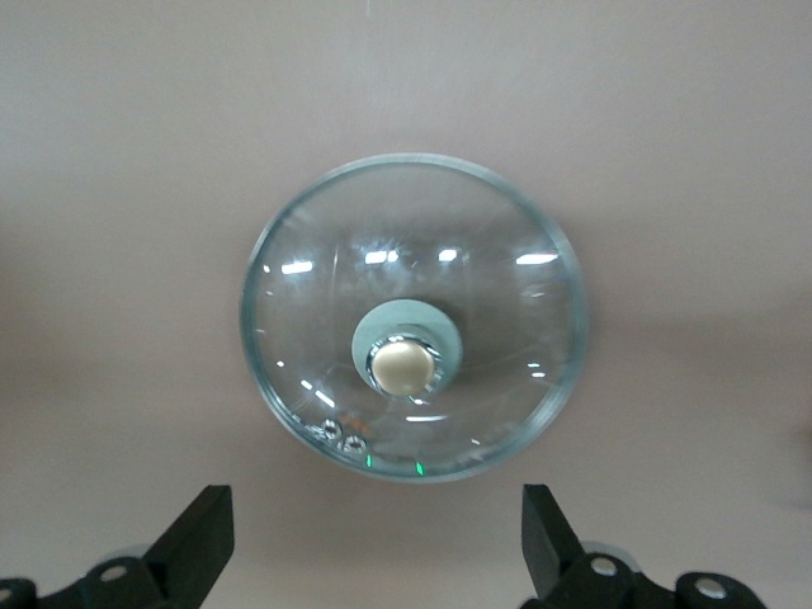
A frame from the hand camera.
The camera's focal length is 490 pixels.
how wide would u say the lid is 9.2 inches wide.
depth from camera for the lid About 11.7 inches.
